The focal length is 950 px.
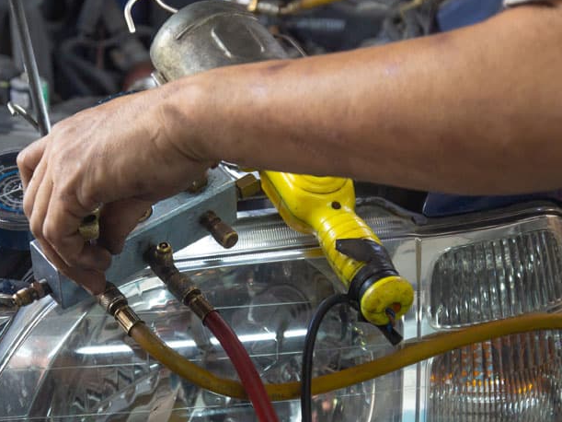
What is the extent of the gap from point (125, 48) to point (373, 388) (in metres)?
1.31

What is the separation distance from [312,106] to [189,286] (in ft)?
0.92

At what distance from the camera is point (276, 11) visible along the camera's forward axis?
188 cm

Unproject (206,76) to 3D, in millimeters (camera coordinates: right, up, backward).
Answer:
(-55, 99, -700)

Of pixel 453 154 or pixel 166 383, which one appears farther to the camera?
pixel 166 383

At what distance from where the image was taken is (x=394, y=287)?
0.85 meters

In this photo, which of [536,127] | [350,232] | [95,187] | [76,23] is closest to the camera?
[536,127]

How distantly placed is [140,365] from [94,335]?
6cm

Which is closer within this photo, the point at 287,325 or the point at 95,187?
the point at 95,187

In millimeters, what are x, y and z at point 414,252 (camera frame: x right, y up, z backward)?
(136, -43, -992)

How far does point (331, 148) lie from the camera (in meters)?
0.66

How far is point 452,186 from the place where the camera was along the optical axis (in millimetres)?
667

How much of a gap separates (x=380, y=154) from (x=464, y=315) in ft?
1.32

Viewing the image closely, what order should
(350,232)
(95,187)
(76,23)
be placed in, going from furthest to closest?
(76,23) > (350,232) > (95,187)

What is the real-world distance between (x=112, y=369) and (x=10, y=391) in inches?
4.0

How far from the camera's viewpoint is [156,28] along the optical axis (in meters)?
2.19

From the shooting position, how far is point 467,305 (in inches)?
39.8

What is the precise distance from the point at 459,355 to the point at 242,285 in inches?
9.3

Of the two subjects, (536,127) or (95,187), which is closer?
(536,127)

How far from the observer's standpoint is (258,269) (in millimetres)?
977

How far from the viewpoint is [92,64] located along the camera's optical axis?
82.8 inches

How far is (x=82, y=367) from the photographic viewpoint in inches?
36.6

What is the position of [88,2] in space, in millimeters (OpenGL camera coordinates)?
(-422, 458, -2061)
